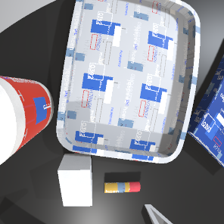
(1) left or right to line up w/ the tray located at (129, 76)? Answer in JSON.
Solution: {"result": "right"}
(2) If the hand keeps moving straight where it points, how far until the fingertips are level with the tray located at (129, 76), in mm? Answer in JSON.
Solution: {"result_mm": 113}
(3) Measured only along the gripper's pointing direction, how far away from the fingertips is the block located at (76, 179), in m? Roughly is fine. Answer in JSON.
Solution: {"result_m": 0.07}
